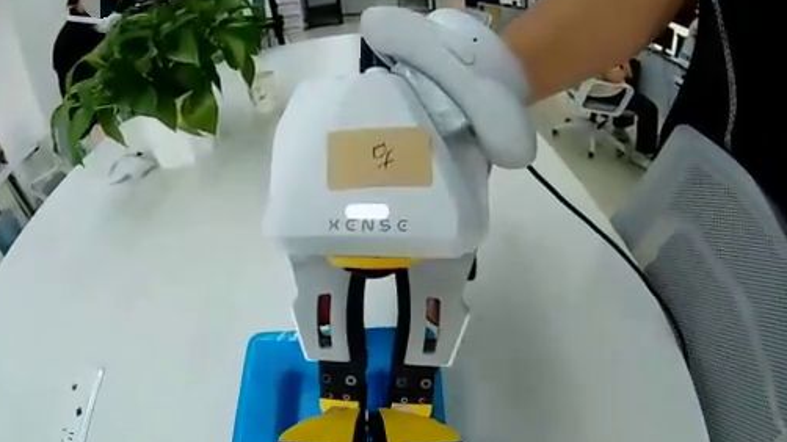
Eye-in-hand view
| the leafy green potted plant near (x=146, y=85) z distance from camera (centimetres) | 33.6 |
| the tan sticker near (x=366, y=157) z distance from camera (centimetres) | 7.6 |
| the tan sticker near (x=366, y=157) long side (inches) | 1.0 |
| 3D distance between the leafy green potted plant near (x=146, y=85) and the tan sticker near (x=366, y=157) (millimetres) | 456 |
